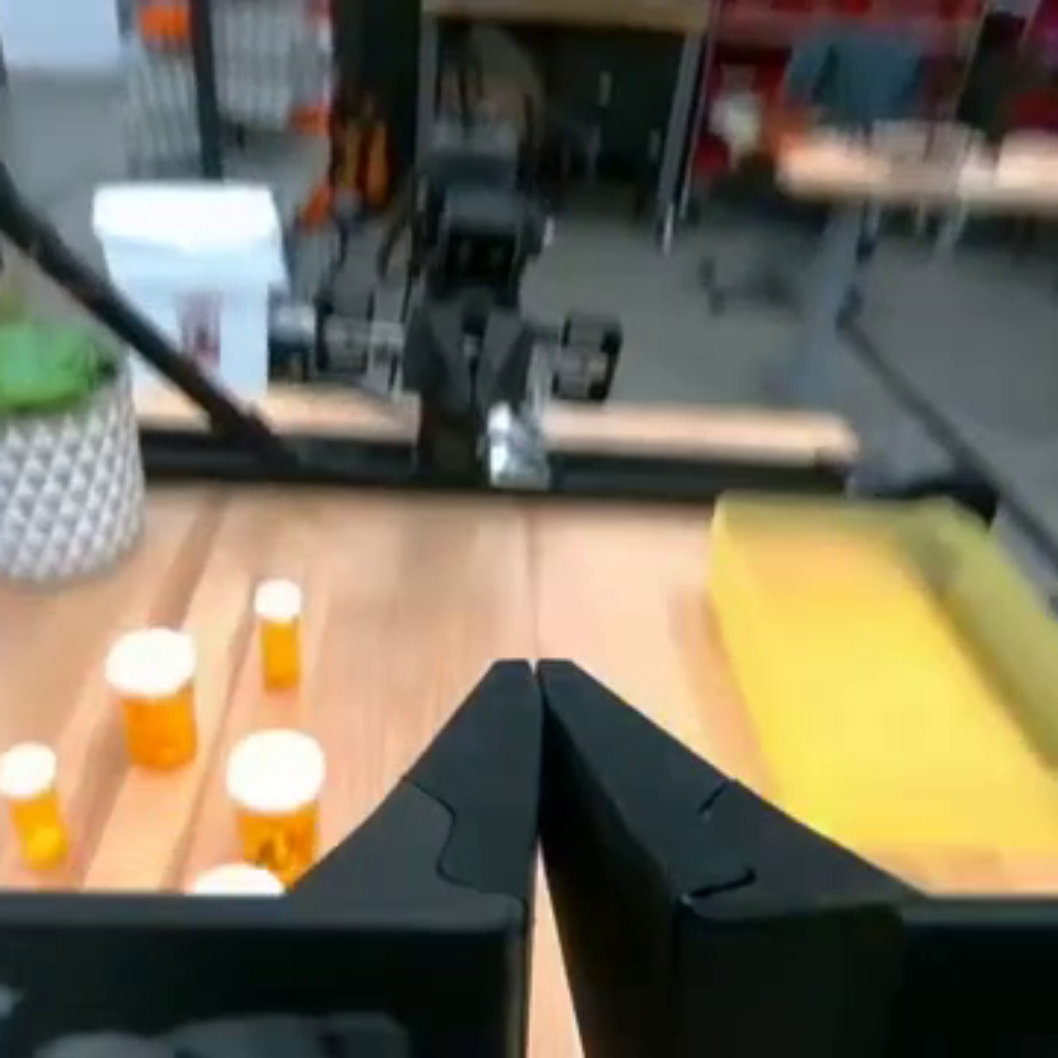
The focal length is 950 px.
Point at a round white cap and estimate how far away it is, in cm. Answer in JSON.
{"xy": [277, 765], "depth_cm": 44.5}
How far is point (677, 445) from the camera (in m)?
0.845
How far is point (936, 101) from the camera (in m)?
2.922
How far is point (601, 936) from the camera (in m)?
0.076
